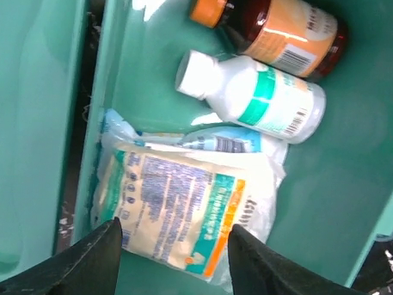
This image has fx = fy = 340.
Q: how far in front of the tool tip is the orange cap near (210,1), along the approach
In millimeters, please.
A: 134 millimeters more.
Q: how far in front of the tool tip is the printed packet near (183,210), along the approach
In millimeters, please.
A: 51 millimeters more.
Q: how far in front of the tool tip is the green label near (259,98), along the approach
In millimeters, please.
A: 103 millimeters more.
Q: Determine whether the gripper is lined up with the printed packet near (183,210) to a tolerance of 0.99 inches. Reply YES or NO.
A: NO
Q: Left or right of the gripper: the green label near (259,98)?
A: Should be right.
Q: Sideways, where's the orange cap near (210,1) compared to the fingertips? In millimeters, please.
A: Approximately 21 millimeters right.
